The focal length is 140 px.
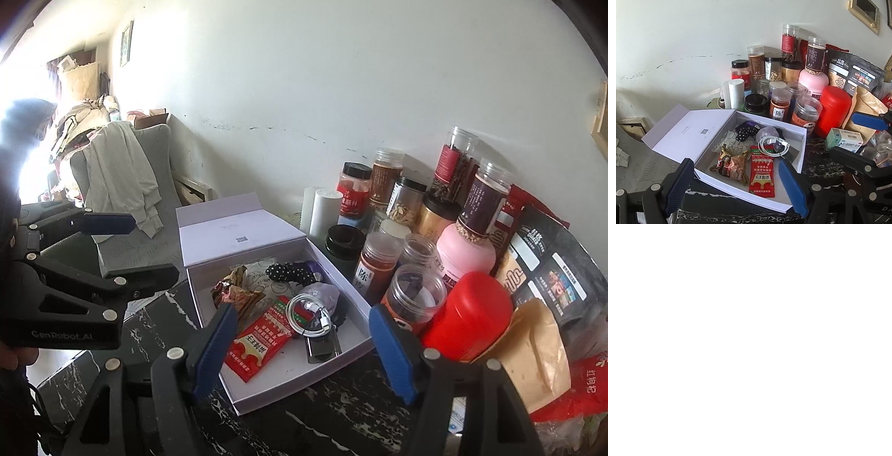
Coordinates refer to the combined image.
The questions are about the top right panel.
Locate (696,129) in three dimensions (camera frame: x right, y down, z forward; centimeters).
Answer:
(-17.2, 5.1, 38.6)

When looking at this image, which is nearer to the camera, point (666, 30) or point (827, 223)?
point (827, 223)

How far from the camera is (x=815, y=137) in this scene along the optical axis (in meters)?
0.427

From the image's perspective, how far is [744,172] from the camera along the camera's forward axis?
30.1 centimetres

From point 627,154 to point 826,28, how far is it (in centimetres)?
118.2

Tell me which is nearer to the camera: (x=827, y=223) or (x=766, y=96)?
(x=827, y=223)

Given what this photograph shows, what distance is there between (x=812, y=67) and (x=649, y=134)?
0.602m

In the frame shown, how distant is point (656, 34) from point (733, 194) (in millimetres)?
629

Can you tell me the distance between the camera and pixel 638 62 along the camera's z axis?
0.434 m

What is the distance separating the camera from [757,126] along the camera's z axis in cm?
40.9

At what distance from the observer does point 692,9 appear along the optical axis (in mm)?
358

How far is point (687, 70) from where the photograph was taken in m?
0.504

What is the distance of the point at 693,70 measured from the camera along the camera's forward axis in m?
0.508

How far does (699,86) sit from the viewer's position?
0.553m

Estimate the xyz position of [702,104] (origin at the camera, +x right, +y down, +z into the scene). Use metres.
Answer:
(-0.240, -0.040, 0.606)

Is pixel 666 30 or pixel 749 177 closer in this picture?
pixel 749 177

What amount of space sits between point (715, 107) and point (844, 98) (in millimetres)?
473
